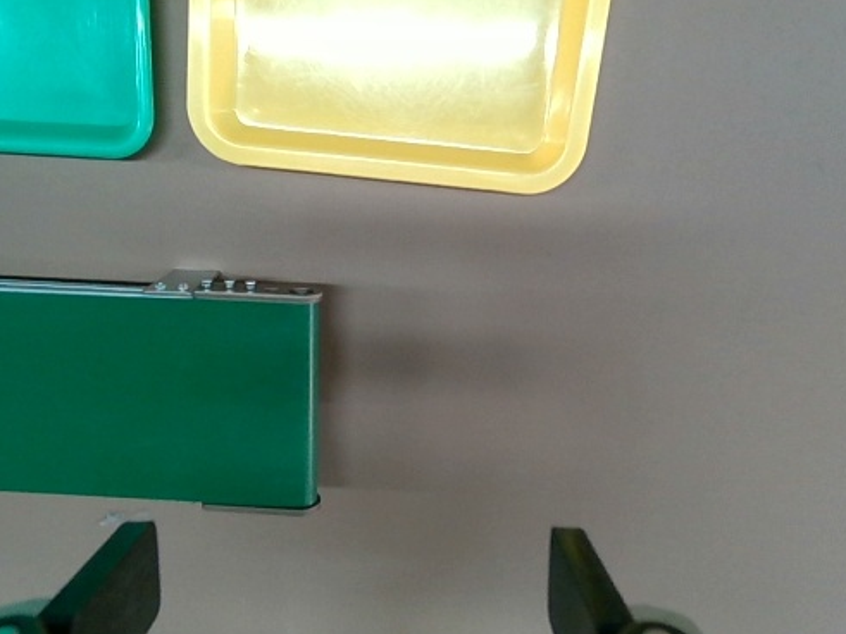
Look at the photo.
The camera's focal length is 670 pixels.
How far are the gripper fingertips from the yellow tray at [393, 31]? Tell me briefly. Something like 37.4 cm.
